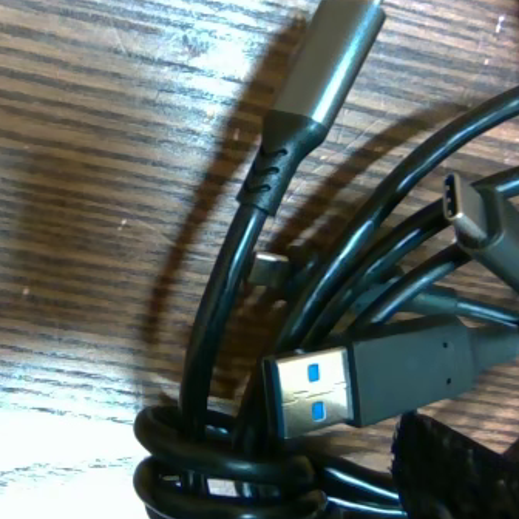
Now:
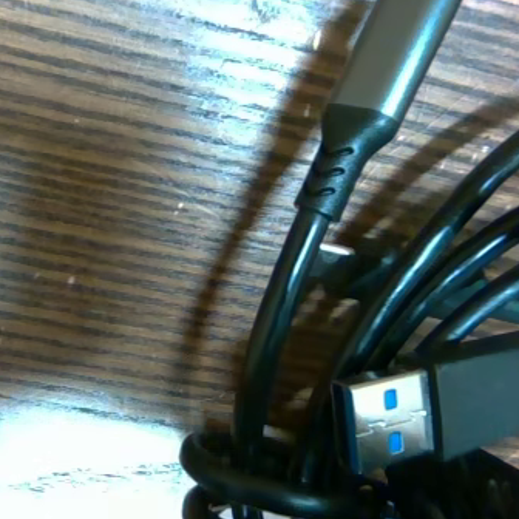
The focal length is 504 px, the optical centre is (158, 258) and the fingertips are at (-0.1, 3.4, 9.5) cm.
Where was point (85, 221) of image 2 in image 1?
[37, 238]
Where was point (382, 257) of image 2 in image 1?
[307, 262]
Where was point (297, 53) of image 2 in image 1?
[226, 83]
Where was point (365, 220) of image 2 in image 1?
[291, 231]
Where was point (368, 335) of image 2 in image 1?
[300, 318]
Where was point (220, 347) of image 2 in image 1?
[166, 349]
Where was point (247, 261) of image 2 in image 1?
[188, 271]
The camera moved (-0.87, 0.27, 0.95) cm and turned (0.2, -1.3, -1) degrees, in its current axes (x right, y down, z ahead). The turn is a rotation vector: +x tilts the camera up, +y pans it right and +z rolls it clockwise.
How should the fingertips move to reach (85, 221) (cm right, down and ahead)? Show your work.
Match in image 1: (37, 238)
Lens distortion: small
Corrected for the turn = (37, 238) rotated by (-0.2, 1.3, 1) degrees = (49, 238)
Shift in x = 49 - 85 = -36 px
Pixels from centre = 49 - 158 = -109 px
Depth = (focal length * move right - pixels from centre * move ahead) / shift = (504 * (-0.87) - (-109) * 0.95) / (-36) = (-438.48 - (-103.55)) / (-36) = -334.93 / (-36) = 9.3 cm
Right of the camera = (x - centre x) * depth / focal length = (85 - 158) * 9.3 / 504 = -1.3 cm
Down from the camera = (y - centre y) * depth / focal length = (221 - 258) * 9.3 / 504 = -0.7 cm
Offset = (right, down, depth) - fingertips = (-1.3, -0.7, 9.3) - (-0.1, 3.4, 9.5) = (-1.2, -4.1, -0.2) cm
If I closed now, would that point be between the fingertips? no
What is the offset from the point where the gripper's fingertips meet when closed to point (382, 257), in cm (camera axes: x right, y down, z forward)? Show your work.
Match in image 1: (307, 262)
Lens distortion: small
Corrected for the turn = (307, 262) rotated by (-0.2, 1.3, 1) degrees = (319, 267)
Shift in x = 319 - 382 = -63 px
Pixels from centre = 319 - 158 = 161 px
Depth = (focal length * move right - pixels from centre * move ahead) / shift = (504 * (-0.87) - 161 * 0.95) / (-63) = (-438.48 - 152.95) / (-63) = -591.43 / (-63) = 9.4 cm
Right of the camera = (x - centre x) * depth / focal length = (382 - 158) * 9.4 / 504 = 4.2 cm
Down from the camera = (y - centre y) * depth / focal length = (257 - 258) * 9.4 / 504 = 0.0 cm
Offset = (right, down, depth) - fingertips = (4.2, 0.0, 9.4) - (-0.1, 3.4, 9.5) = (4.3, -3.4, -0.1) cm
If I closed now, would that point be between the fingertips? no
